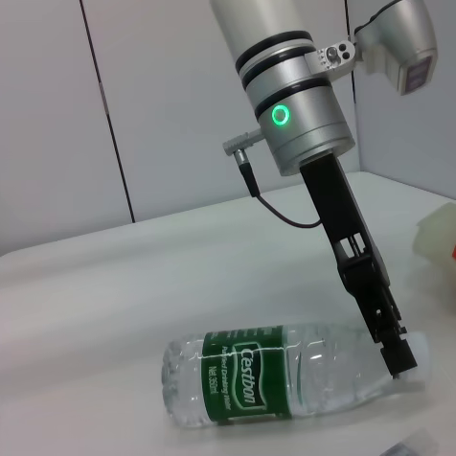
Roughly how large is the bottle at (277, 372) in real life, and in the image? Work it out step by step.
Real span ~ 18.6 cm
Endpoints: (163, 383), (429, 358)
Apparent span = sqrt((429 - 163)**2 + (383 - 358)**2) = 267 px
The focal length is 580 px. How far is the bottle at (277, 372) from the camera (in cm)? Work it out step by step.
Distance = focal length * real span / apparent span = 580 * 18.6 / 267 = 40.4 cm
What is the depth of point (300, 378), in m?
0.39
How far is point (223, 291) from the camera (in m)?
0.62
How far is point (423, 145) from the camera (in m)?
0.84
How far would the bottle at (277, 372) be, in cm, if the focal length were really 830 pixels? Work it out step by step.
Distance = focal length * real span / apparent span = 830 * 18.6 / 267 = 57.8 cm
